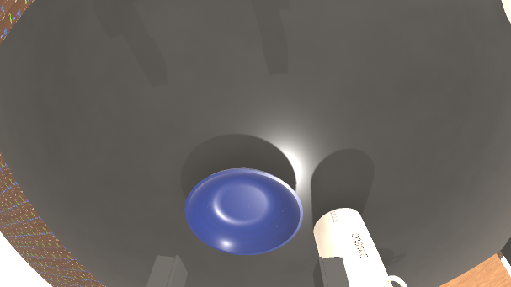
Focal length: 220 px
Question: What is the current distance between the fingertips and the spot at (166, 234)? No need to be exact.
Answer: 0.21 m.

Question: Is the gripper more to the left than the can at pixel (358, 258) is?
Answer: Yep.

Question: Tell me the along-axis distance from the gripper's tips to the can at pixel (358, 258). No need to be exact.
Answer: 0.04 m.

Question: How far should the hand move laterally to line up with the spot at (229, 37)? No need to be exact.
Answer: Left by 0.02 m.

